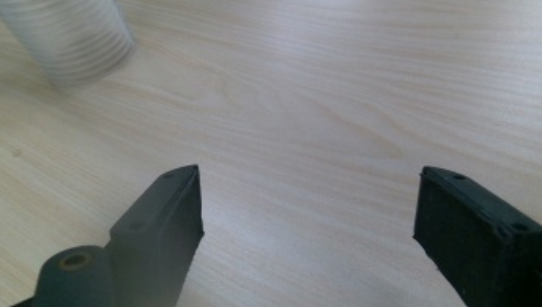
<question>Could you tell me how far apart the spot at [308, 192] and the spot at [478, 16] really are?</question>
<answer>18.0 centimetres</answer>
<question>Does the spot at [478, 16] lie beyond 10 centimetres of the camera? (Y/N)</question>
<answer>Y</answer>
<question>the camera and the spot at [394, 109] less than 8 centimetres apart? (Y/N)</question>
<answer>N</answer>
